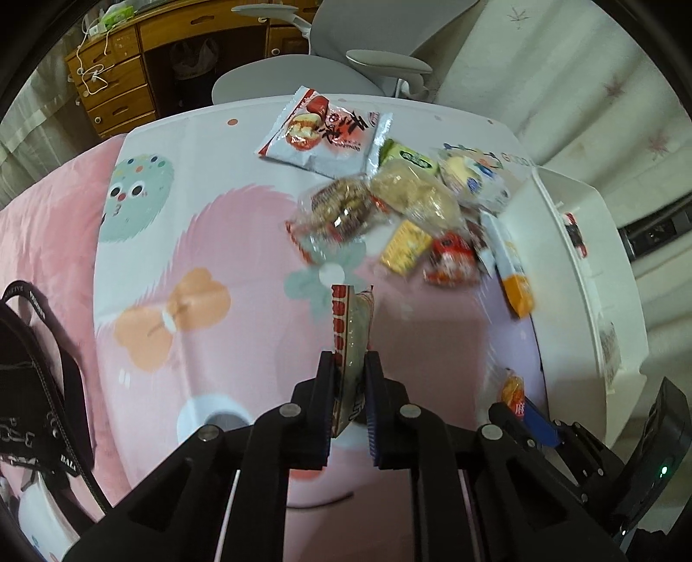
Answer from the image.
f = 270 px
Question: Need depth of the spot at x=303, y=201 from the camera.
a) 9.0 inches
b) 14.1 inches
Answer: a) 9.0 inches

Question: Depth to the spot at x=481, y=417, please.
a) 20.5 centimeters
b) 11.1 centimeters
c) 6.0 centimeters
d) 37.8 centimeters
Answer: a) 20.5 centimeters

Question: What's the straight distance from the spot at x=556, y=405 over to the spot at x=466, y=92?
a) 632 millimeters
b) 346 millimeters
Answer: a) 632 millimeters

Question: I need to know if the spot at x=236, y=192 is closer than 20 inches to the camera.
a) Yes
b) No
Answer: a) Yes

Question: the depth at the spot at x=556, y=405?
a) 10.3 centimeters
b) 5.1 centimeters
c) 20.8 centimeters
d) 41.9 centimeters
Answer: c) 20.8 centimeters

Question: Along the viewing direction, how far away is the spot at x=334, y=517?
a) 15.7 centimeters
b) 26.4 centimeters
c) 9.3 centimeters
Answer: a) 15.7 centimeters

